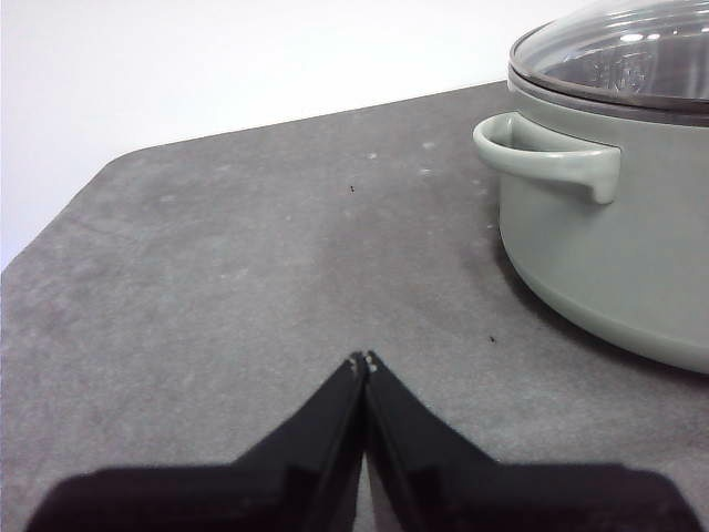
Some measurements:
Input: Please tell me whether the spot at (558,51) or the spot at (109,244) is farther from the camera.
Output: spot at (109,244)
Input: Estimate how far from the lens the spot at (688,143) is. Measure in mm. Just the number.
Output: 187
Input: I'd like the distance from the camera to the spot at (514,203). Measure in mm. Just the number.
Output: 284
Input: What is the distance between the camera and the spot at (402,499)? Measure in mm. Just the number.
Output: 77
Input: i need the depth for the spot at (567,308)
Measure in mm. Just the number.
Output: 271
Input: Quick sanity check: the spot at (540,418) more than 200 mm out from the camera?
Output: yes
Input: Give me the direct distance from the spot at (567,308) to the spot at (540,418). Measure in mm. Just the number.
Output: 61
